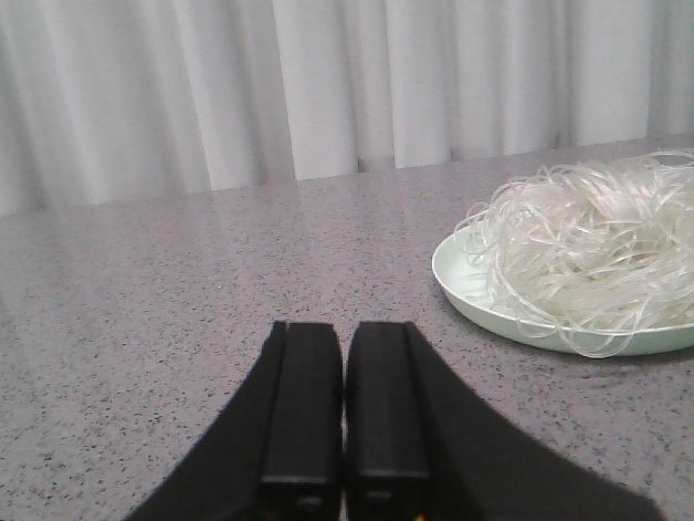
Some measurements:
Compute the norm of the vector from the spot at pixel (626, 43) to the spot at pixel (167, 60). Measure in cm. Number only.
56.1

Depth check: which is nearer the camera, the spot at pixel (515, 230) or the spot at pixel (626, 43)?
spot at pixel (515, 230)

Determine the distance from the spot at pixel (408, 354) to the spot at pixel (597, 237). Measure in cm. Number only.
22.2

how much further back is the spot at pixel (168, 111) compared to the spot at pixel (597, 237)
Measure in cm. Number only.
41.8

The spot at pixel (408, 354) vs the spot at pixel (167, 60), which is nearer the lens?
spot at pixel (408, 354)

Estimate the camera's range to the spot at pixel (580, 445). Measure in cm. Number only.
22.5

